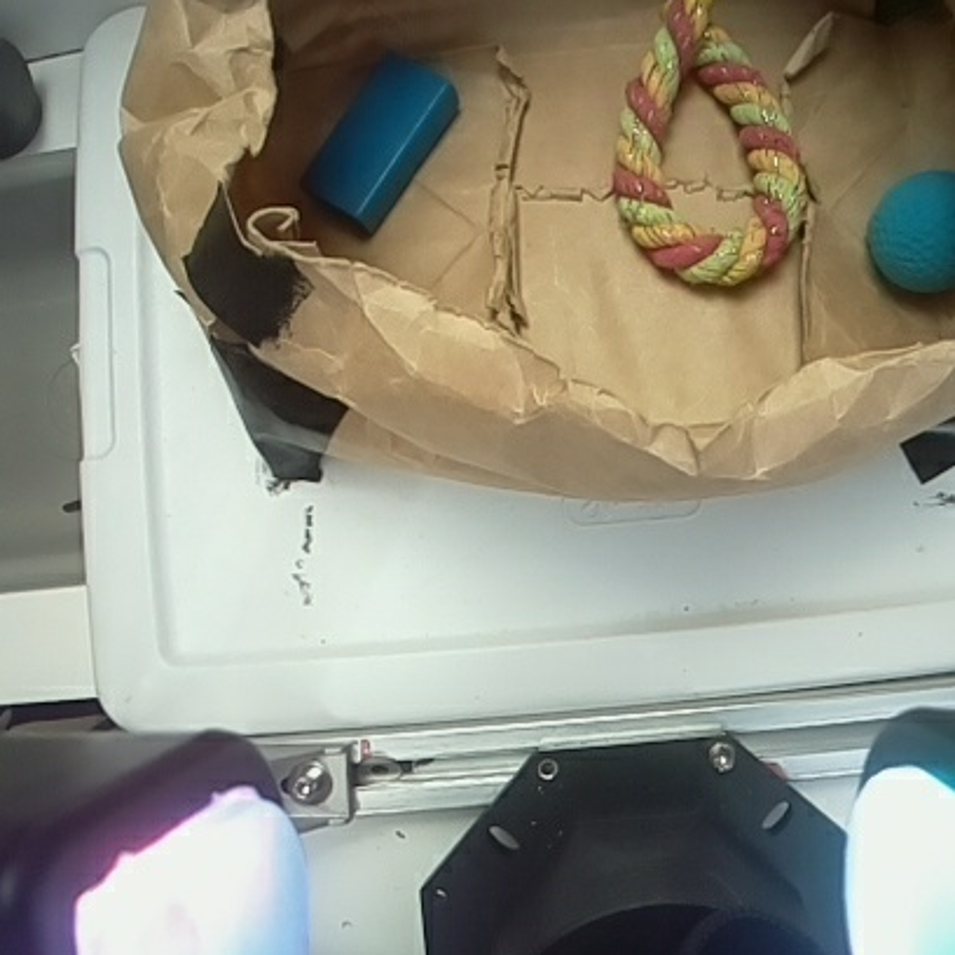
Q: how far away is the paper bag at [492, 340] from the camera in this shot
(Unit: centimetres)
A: 16.2
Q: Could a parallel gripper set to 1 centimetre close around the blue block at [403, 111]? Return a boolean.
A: false
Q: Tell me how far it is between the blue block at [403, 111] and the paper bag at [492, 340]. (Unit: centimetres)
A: 16.9
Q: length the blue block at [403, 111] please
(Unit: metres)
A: 0.063
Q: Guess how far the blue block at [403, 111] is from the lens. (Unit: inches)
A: 11.1
